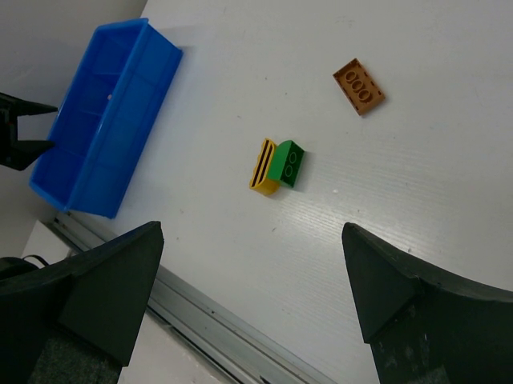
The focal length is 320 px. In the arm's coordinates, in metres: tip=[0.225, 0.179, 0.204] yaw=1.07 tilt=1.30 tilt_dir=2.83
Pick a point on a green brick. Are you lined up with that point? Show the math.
Green brick: at (287, 158)
Spot straight below the gripper: (371, 270)
Offset right in the image ~ -0.068 m
Offset up in the image ~ 0.121 m
Image right, in the arm's axes = (cos(yaw), sin(yaw)) = (cos(1.07), sin(1.07)) = (0.480, 0.877)
Image up, in the arm's axes = (-sin(yaw), cos(yaw)) = (-0.877, 0.480)
Move = offset right * image right + offset up * image up = -0.068 * (0.480, 0.877) + 0.121 * (-0.877, 0.480) = (-0.139, -0.002) m
Target = tip + move = (0.225, 0.179) + (-0.139, -0.002) = (0.086, 0.177) m
Length of the move = sqrt((-0.139)**2 + (-0.002)**2) = 0.139 m
Lined up (within 0.02 m)? 0.139 >= 0.02, so no
